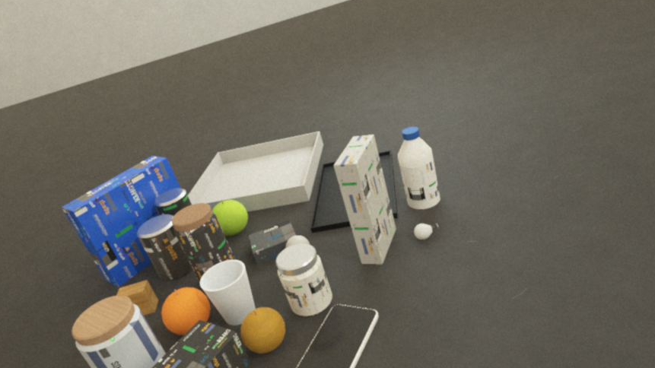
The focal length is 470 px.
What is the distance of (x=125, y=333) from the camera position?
626 millimetres

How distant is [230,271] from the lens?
0.77 metres

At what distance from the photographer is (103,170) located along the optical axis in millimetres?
1608

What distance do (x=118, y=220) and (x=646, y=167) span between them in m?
0.97

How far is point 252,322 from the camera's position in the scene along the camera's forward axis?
2.150 ft

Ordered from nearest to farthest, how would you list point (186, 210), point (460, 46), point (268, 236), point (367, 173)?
point (367, 173) < point (186, 210) < point (268, 236) < point (460, 46)

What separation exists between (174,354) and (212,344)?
54 millimetres

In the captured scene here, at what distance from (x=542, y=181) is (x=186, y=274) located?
69.4cm

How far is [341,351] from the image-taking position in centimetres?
63.2

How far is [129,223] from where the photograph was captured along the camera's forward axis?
934 millimetres

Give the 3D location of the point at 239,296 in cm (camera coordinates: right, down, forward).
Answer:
(-13.5, 17.1, 71.9)

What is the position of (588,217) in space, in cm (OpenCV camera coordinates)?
(41.6, 5.3, 75.2)

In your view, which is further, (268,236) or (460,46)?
(460,46)

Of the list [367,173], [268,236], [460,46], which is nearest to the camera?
[367,173]

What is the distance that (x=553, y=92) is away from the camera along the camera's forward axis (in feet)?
3.95

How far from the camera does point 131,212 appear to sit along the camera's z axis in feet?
3.06

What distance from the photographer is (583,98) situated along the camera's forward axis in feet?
3.70

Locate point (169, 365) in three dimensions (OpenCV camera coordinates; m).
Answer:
(-0.208, 0.238, 0.618)

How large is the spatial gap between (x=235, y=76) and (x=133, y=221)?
5.181 feet

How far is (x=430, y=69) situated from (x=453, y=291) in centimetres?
111.7

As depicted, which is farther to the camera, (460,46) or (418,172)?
(460,46)

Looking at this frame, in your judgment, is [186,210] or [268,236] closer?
[186,210]

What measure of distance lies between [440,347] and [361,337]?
106 mm
